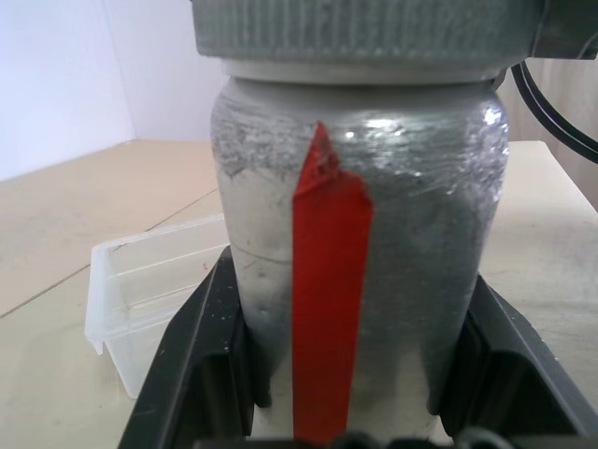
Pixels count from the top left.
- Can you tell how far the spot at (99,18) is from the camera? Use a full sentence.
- The spot at (99,18) has a depth from the camera of 72.5 cm.
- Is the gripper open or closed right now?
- Its black fingers are partly open, closed around the container between them.
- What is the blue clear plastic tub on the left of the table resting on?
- The tub is colourless rather than blue, and it rests on the light wooden table.
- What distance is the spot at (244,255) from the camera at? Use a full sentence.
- The camera sees the spot at (244,255) at a depth of 6.0 cm.
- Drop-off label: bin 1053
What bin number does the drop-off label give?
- Bin 1053
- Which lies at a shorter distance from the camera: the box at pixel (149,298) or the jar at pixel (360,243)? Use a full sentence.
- In the comparison between the box at pixel (149,298) and the jar at pixel (360,243), the closer to the camera is the jar.
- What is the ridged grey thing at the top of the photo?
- A screw-on lid
